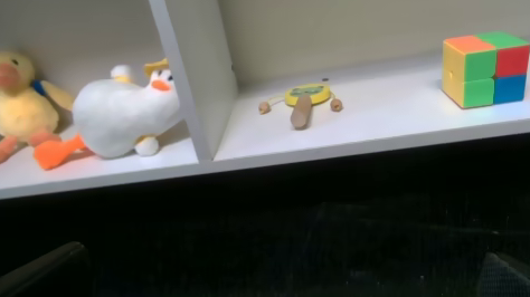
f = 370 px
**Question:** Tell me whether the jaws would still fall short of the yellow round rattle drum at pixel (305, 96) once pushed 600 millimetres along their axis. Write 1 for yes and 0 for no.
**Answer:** 0

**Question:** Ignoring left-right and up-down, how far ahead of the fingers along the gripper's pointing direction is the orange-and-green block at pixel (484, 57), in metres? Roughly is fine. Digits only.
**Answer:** 0.23

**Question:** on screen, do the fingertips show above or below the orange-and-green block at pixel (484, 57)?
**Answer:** below

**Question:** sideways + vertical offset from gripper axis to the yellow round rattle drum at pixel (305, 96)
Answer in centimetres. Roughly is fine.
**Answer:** right by 4, then down by 7

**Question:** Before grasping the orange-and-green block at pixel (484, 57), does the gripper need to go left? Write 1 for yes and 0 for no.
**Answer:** 0

